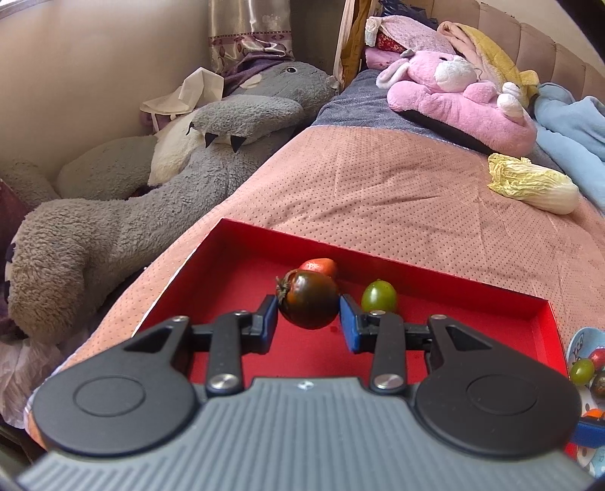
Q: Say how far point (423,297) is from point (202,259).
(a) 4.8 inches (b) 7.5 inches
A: (b) 7.5 inches
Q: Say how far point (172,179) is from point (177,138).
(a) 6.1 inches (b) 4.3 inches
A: (a) 6.1 inches
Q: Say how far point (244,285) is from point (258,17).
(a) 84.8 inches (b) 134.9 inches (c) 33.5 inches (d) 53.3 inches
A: (d) 53.3 inches
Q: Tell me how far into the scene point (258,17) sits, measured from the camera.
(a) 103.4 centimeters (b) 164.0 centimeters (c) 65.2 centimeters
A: (a) 103.4 centimeters
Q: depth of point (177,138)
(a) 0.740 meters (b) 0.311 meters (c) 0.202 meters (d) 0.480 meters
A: (a) 0.740 meters
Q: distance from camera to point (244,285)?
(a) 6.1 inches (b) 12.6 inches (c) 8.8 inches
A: (c) 8.8 inches
